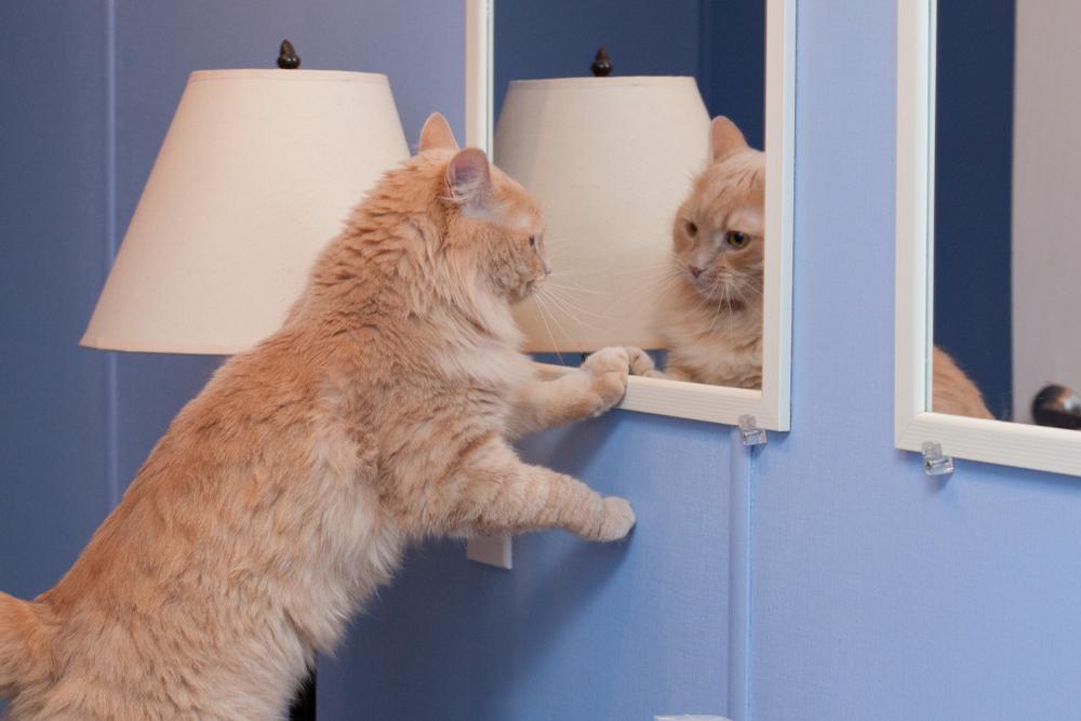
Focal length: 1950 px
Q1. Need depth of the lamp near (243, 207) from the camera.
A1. around 181.3 cm

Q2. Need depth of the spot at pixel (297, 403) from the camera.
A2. around 161.4 cm

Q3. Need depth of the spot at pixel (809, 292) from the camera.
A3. around 146.8 cm

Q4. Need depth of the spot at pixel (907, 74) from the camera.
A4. around 137.0 cm

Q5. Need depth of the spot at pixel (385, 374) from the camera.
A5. around 162.4 cm

